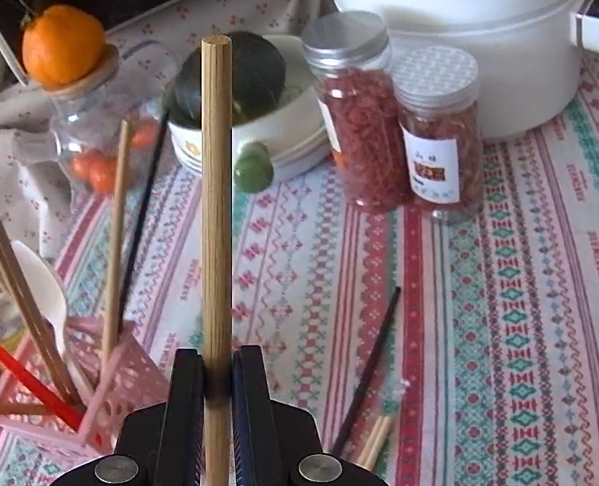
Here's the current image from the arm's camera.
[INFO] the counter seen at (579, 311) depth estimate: 0.317 meters
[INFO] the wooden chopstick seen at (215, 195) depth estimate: 0.122 meters
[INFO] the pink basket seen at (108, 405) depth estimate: 0.250 meters
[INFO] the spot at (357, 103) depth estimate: 0.349 meters
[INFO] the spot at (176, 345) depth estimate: 0.380 meters
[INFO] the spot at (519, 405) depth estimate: 0.289 meters
